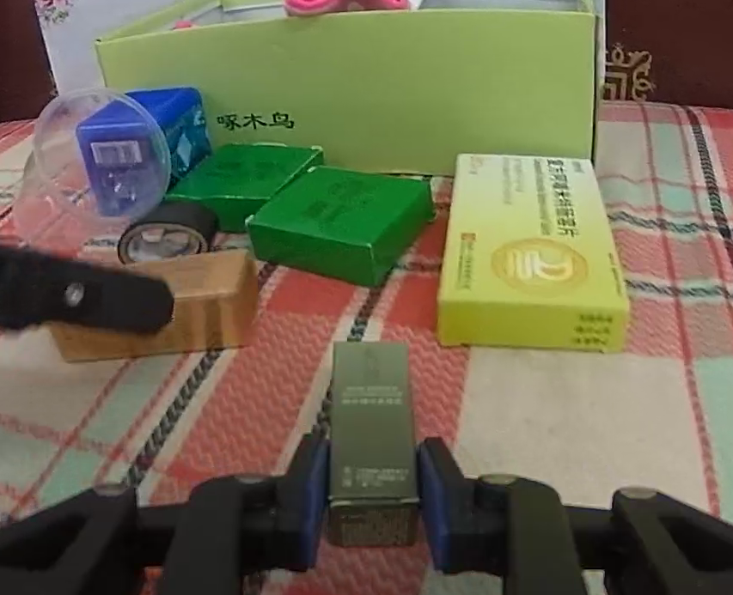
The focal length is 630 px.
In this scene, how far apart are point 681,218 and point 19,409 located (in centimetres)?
30.4

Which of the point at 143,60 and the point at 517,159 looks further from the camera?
the point at 143,60

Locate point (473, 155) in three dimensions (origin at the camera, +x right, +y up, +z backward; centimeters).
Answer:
(5.3, 6.9, -30.6)

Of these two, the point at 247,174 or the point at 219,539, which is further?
the point at 247,174

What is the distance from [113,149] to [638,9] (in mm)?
356

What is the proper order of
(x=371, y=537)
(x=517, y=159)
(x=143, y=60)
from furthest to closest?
(x=143, y=60) → (x=517, y=159) → (x=371, y=537)

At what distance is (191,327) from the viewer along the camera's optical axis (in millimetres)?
228

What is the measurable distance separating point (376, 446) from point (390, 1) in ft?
0.75

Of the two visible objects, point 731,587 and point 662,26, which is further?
point 662,26

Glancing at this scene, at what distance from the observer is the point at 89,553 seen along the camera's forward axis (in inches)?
2.75

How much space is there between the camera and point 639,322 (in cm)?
22.7

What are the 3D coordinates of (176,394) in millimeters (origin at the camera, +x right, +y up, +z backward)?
(-66, -34, -216)

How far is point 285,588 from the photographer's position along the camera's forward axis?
0.494 ft

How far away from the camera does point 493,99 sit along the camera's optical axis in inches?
11.68

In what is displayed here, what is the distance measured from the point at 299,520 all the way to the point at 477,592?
75 mm

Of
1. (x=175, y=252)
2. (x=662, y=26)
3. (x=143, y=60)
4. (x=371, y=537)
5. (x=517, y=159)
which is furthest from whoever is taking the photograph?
(x=662, y=26)

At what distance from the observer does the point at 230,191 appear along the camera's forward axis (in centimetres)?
30.2

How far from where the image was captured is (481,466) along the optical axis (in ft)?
0.59

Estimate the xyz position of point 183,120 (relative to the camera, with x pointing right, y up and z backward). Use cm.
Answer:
(-9.6, 9.3, -31.9)

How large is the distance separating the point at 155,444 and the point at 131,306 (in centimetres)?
5.0

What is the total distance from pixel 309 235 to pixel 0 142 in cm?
40.8

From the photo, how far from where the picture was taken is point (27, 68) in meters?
0.54

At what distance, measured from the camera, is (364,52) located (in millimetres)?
298
